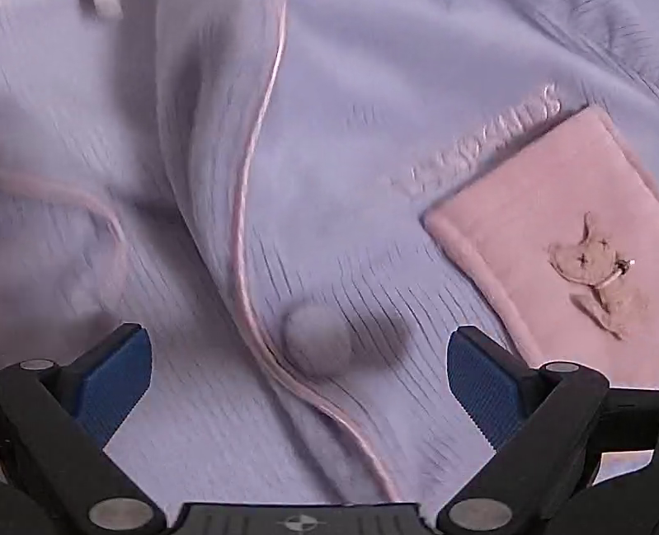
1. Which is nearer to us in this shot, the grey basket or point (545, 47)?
The camera can't see the grey basket from here.
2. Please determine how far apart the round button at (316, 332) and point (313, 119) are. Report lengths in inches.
Between the round button at (316, 332) and point (313, 119), the distance is 2.9 inches.
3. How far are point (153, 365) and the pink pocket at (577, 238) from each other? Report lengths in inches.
Point (153, 365) and the pink pocket at (577, 238) sit about 6.0 inches from each other.
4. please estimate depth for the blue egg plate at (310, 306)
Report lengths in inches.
I don't see any blue egg plate in this image.
